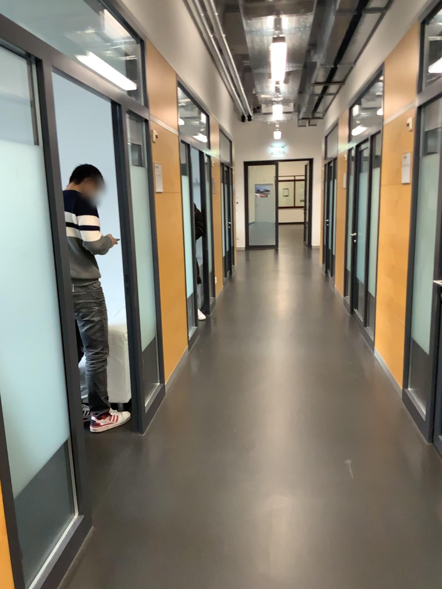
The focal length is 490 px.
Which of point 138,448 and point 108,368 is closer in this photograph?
point 138,448

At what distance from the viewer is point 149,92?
3.61 meters

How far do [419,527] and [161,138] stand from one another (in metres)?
3.03

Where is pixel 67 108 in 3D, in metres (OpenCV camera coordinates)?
(-1.22, -1.43, 3.89)

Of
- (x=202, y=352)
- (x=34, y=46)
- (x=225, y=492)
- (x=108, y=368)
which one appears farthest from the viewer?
(x=202, y=352)

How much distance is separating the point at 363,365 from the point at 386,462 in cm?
164

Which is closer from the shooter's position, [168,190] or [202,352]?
[168,190]

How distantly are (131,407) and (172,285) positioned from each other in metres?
1.06

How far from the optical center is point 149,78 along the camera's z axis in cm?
361

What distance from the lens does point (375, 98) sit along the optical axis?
15.5ft

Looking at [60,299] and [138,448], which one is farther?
[138,448]

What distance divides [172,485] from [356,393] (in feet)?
5.79

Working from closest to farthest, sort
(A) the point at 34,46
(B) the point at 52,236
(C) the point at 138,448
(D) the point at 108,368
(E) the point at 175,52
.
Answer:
(A) the point at 34,46 → (B) the point at 52,236 → (C) the point at 138,448 → (D) the point at 108,368 → (E) the point at 175,52

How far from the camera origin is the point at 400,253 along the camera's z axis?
3.57 m

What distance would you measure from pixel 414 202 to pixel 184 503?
246 cm

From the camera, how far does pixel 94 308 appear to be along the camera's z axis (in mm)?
3111

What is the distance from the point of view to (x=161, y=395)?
3807 millimetres

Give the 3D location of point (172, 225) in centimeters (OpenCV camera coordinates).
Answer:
(-38, -50, 394)

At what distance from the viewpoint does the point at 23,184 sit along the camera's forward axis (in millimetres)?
1744

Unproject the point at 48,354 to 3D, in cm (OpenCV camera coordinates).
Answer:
(-69, 26, 195)

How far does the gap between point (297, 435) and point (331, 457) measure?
1.08ft

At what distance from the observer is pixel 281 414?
346cm

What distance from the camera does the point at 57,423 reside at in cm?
203
